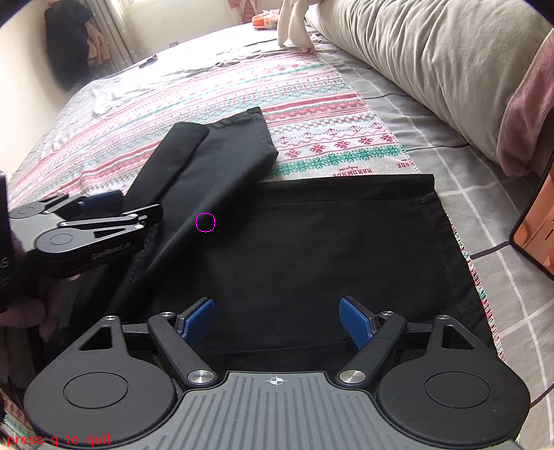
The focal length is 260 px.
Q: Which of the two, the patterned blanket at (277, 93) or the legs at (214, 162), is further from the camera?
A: patterned blanket
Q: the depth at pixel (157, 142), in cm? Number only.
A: 35.0
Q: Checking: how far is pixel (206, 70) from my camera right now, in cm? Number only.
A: 53.3
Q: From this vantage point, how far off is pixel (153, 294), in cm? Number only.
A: 18.6
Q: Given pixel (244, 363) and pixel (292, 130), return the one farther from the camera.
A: pixel (292, 130)
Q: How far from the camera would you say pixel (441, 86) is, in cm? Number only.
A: 18.6
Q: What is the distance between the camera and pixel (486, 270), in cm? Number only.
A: 15.0
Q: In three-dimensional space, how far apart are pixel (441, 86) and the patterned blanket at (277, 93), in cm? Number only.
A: 25.1
